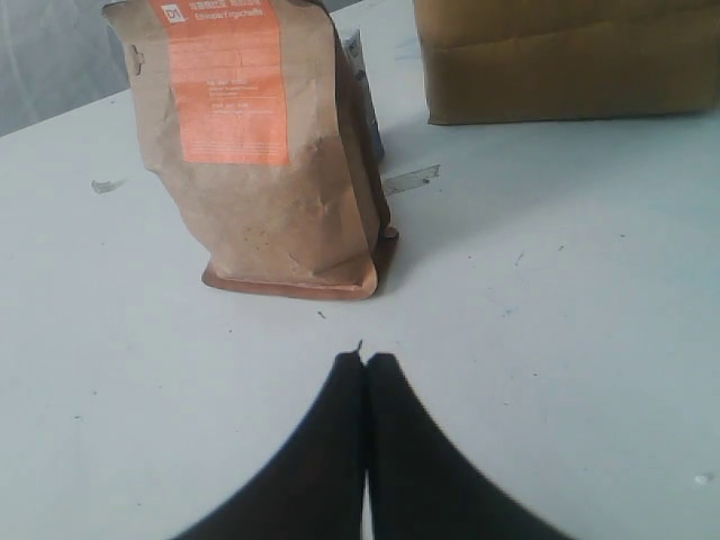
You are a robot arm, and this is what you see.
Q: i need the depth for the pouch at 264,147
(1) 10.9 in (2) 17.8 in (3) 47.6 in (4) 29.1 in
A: (1)
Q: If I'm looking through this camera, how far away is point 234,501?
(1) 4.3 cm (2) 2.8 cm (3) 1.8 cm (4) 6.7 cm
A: (4)
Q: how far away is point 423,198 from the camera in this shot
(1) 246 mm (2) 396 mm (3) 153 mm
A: (2)
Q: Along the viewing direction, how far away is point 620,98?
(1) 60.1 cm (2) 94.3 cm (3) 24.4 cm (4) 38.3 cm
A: (4)
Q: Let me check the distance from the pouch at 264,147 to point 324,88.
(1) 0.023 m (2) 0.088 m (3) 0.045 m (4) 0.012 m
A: (3)
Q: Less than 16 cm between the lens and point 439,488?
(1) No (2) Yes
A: (2)
